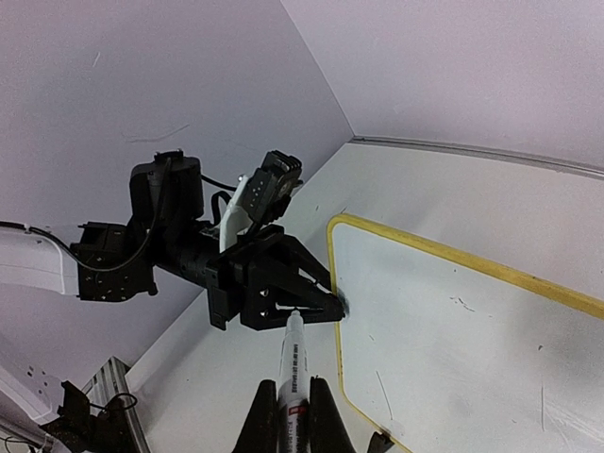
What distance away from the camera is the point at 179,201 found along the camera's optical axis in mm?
281

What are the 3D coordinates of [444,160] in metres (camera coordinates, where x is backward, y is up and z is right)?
(-0.518, 0.116, 0.261)

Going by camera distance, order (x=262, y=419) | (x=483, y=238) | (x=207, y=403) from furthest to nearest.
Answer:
(x=207, y=403) → (x=483, y=238) → (x=262, y=419)

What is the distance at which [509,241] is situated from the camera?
35.1 centimetres

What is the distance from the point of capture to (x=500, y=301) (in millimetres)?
129

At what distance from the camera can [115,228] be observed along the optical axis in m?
0.295

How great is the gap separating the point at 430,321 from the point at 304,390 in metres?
0.109

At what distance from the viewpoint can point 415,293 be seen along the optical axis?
17.8cm

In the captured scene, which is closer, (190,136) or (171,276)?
(190,136)

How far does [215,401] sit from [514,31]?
0.668 m

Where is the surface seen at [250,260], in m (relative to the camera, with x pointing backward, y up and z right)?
(-0.256, -0.026, -0.035)

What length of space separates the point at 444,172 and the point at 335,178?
0.749 ft

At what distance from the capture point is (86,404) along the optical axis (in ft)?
1.216

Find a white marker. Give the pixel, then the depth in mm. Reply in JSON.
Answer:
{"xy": [293, 363], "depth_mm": 112}

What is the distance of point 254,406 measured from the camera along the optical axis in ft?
0.249

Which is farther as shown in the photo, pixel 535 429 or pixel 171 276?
pixel 171 276

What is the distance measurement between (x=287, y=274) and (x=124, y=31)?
503mm

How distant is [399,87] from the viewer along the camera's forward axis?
561 millimetres
